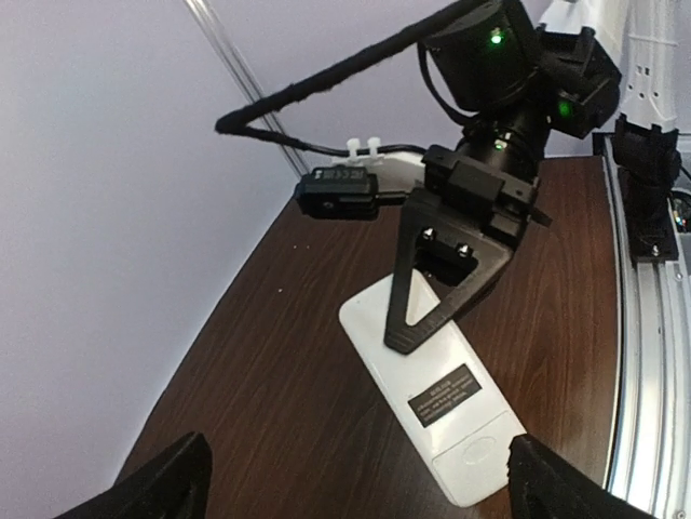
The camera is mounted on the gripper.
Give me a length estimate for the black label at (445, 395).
Around 35mm
